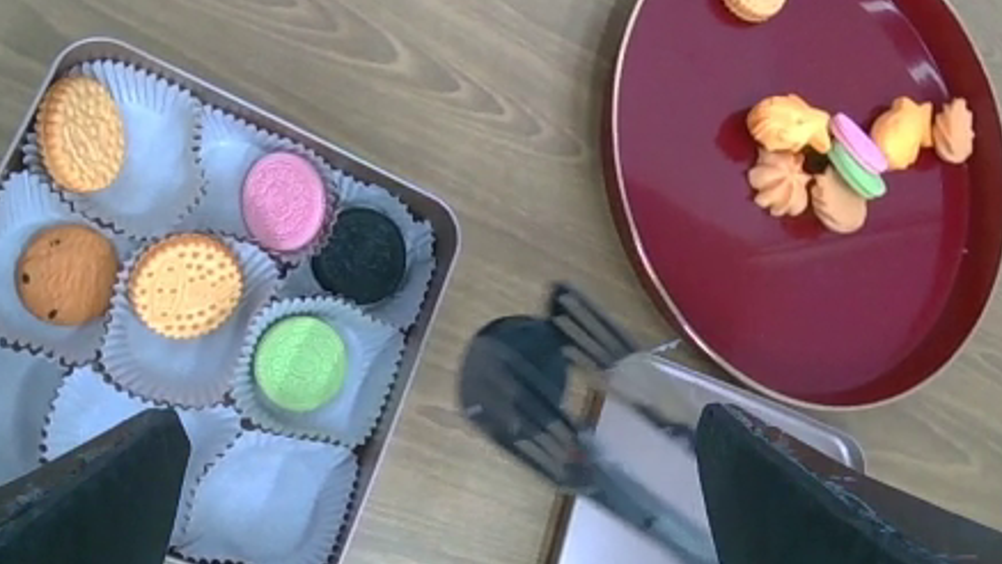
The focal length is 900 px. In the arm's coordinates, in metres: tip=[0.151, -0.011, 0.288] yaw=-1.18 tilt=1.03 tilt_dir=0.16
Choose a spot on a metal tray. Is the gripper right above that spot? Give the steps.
Metal tray: pixel (427, 207)
Spot straight below the gripper: (239, 421)
Gap right in the image: about 0.080 m
Gap up in the image: about 0.096 m
Image right, in the arm's axes = (cos(yaw), sin(yaw)) = (cos(-1.18), sin(-1.18)) = (0.381, -0.925)
Image up, in the arm's axes = (-sin(yaw), cos(yaw)) = (0.925, 0.381)
Move = gap right * image right + gap up * image up = 0.080 * (0.381, -0.925) + 0.096 * (0.925, 0.381) = (0.119, -0.037) m
New position = tip + move = (0.151, -0.011) + (0.119, -0.037) = (0.270, -0.048) m
Distance to move = sqrt(0.119^2 + (-0.037)^2) = 0.125 m
Lined up (within 0.02 m)? 0.125 >= 0.02, so no
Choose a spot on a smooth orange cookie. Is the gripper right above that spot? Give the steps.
Smooth orange cookie: pixel (189, 276)
Spot straight below the gripper: (239, 421)
Gap right in the image: about -0.022 m
Gap up in the image: about 0.061 m
Image right, in the arm's axes = (cos(yaw), sin(yaw)) = (cos(-1.18), sin(-1.18)) = (0.381, -0.925)
Image up, in the arm's axes = (-sin(yaw), cos(yaw)) = (0.925, 0.381)
Move = gap right * image right + gap up * image up = -0.022 * (0.381, -0.925) + 0.061 * (0.925, 0.381) = (0.048, 0.044) m
New position = tip + move = (0.151, -0.011) + (0.048, 0.044) = (0.199, 0.033) m
Distance to move = sqrt(0.048^2 + 0.044^2) = 0.065 m
Lined up (within 0.02 m)? 0.065 >= 0.02, so no
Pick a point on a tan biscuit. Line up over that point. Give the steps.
Tan biscuit: pixel (69, 260)
Spot straight below the gripper: (239, 421)
Gap right in the image: about -0.070 m
Gap up in the image: about 0.068 m
Image right, in the arm's axes = (cos(yaw), sin(yaw)) = (cos(-1.18), sin(-1.18)) = (0.381, -0.925)
Image up, in the arm's axes = (-sin(yaw), cos(yaw)) = (0.925, 0.381)
Move = gap right * image right + gap up * image up = -0.070 * (0.381, -0.925) + 0.068 * (0.925, 0.381) = (0.036, 0.091) m
New position = tip + move = (0.151, -0.011) + (0.036, 0.091) = (0.187, 0.080) m
Distance to move = sqrt(0.036^2 + 0.091^2) = 0.098 m
Lined up to begin with (within 0.02 m)? 0.098 >= 0.02, so no
